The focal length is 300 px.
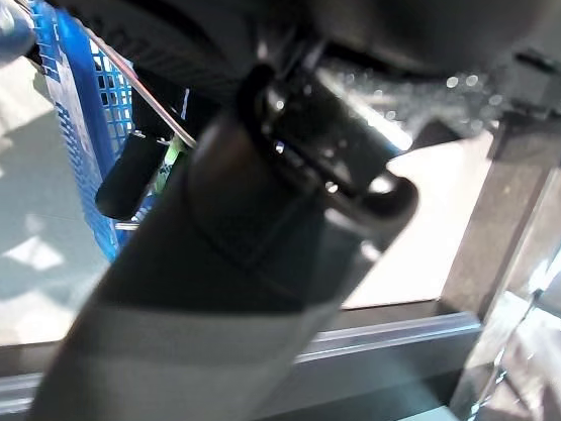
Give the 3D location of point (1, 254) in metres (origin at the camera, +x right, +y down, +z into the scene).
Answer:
(-0.441, 0.070, 0.463)

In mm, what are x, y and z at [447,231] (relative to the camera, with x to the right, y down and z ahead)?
(467, 59, 856)

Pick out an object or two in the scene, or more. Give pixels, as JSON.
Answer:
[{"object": "wire handle", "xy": [144, 91]}]

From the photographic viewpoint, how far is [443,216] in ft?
2.717

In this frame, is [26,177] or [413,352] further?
[413,352]

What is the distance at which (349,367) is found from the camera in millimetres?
681

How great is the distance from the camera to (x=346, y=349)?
0.660 meters

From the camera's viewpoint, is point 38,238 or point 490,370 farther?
point 490,370

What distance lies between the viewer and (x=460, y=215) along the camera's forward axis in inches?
33.56

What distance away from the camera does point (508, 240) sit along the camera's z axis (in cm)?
77.9

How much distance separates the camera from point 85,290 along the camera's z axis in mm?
530

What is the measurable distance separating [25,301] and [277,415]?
535 millimetres

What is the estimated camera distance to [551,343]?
0.828 meters

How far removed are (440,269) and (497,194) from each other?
256 millimetres

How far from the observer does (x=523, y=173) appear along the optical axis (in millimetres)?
754

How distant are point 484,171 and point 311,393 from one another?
0.717 metres

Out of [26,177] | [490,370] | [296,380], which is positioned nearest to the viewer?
[26,177]
